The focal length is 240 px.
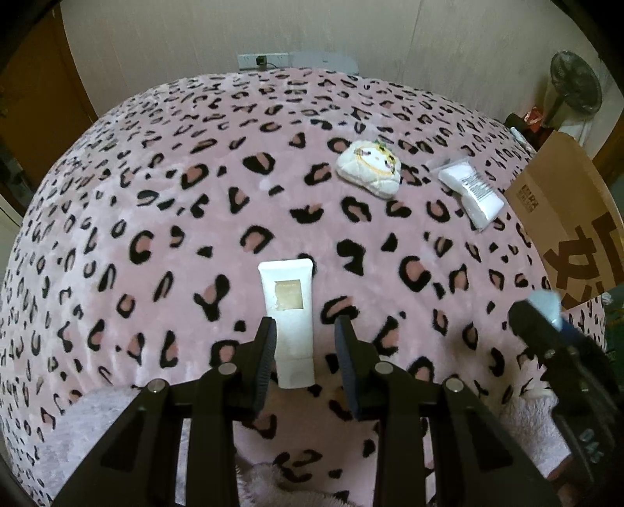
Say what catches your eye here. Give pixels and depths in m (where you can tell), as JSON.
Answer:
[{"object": "white plush toy", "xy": [369, 170], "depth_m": 0.237}, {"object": "fan", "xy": [575, 84]}, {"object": "open cardboard box", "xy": [569, 218]}, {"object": "wall socket strip", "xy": [279, 59], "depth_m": 0.849}, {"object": "white tube", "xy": [291, 312], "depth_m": 0.188}]

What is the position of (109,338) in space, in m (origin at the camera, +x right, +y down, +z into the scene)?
(-0.202, 0.079, 0.176)

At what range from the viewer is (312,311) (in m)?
0.200

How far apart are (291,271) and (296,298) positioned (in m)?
0.023

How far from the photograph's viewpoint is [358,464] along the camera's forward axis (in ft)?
0.473

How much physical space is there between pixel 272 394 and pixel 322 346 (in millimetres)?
58

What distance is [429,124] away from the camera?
0.361 meters

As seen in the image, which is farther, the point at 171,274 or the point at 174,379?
the point at 171,274

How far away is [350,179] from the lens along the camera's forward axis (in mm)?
251

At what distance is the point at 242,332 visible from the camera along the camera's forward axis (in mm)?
190

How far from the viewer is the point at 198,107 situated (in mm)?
360

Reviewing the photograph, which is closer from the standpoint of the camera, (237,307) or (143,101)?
(237,307)

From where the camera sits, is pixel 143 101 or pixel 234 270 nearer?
pixel 234 270

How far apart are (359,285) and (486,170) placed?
338 mm

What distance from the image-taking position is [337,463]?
14.5 cm

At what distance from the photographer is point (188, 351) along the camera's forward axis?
18.1 centimetres

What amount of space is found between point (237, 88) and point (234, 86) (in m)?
0.022

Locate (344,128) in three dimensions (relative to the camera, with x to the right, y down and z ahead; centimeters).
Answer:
(5.6, -19.3, 30.8)
